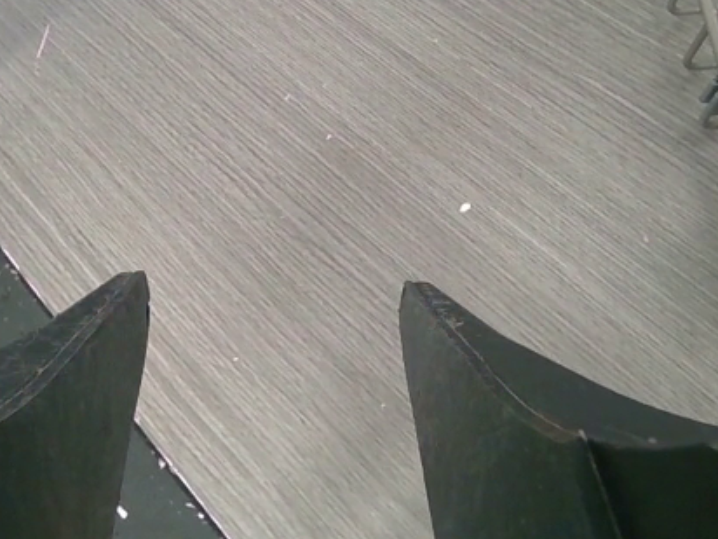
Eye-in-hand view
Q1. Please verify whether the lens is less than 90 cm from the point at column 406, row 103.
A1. yes

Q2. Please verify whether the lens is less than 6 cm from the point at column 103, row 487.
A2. no

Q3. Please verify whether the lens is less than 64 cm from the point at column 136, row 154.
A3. yes

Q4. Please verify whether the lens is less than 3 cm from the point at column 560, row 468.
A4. no

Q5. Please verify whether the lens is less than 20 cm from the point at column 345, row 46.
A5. no

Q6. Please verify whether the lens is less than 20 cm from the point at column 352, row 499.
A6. no

